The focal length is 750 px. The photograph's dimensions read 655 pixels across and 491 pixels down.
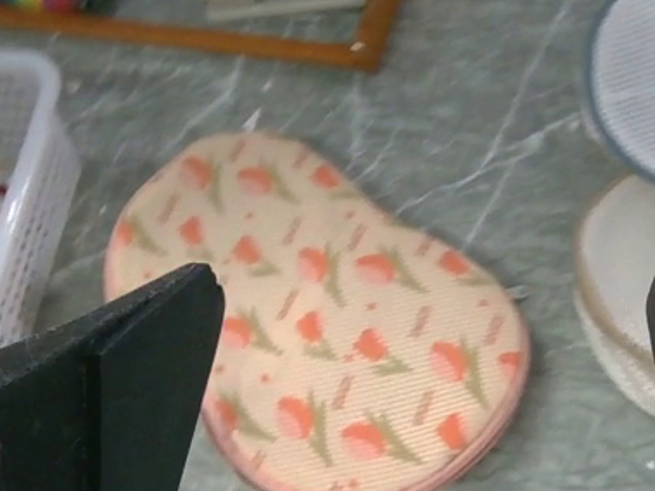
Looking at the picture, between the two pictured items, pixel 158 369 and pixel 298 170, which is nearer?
pixel 158 369

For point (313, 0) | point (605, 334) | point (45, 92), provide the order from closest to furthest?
1. point (605, 334)
2. point (45, 92)
3. point (313, 0)

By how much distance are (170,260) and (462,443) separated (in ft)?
0.80

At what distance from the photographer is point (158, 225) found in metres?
0.56

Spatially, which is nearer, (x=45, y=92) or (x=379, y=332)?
(x=379, y=332)

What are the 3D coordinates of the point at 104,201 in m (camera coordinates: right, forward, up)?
(-0.175, 0.643, 0.037)

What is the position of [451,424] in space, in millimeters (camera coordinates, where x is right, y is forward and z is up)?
(75, 448, -106)

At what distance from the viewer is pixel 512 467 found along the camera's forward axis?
473mm

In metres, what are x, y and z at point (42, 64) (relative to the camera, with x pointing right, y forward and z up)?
(-0.201, 0.572, 0.131)

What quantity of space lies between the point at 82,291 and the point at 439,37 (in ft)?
1.14

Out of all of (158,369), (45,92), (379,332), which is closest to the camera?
(158,369)

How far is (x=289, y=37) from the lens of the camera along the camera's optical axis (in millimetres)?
659

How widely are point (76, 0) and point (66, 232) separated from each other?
0.712 ft

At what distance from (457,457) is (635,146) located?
0.705ft

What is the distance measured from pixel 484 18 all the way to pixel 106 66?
1.114ft

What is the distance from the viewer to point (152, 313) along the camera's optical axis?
0.409 ft

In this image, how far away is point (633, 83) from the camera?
442 mm

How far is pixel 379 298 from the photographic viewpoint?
49.9cm

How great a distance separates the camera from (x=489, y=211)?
54.4 cm

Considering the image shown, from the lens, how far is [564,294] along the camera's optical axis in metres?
0.50

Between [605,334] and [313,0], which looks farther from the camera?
[313,0]

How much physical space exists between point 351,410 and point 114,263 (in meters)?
0.20

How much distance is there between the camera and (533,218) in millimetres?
533
